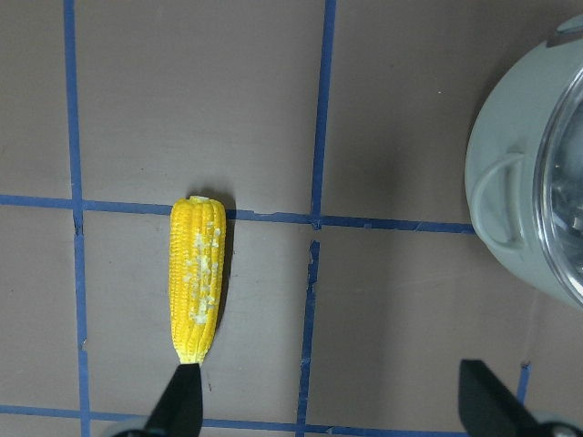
The distance from the camera to point (270,289) is 440 millimetres.
Point (183,289) has a depth from the camera of 391 millimetres.
Relative to the camera, point (491,116) sits at a depth of 355 millimetres.
